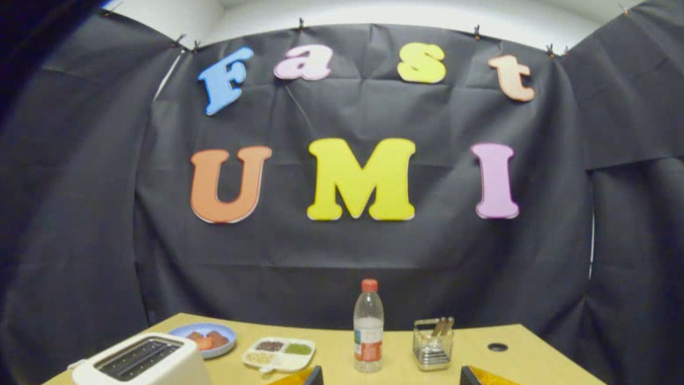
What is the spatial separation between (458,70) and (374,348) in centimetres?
114.2

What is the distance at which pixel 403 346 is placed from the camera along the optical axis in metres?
0.616

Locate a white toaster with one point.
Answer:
[144, 378]

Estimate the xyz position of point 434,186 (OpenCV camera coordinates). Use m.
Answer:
(0.305, -0.029, 0.913)

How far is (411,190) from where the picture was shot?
0.917 meters

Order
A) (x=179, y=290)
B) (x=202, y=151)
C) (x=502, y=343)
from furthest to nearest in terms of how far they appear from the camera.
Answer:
(x=202, y=151), (x=179, y=290), (x=502, y=343)

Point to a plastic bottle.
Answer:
(368, 327)

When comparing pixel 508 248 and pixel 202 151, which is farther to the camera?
pixel 202 151

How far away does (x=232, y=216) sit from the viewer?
3.070ft

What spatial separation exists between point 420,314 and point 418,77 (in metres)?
1.006

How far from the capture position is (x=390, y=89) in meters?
0.999

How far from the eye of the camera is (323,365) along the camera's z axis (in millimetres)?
519

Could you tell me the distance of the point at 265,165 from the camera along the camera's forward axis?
972mm

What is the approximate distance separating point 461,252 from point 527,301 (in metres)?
0.343

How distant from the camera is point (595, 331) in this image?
592mm

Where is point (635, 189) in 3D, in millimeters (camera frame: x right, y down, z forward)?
(953, -89, 563)

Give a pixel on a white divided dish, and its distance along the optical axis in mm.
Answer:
(280,354), 546 mm

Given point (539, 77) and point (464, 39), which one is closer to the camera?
point (539, 77)

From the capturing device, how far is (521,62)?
0.967 metres

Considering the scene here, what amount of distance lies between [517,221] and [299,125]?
0.867m
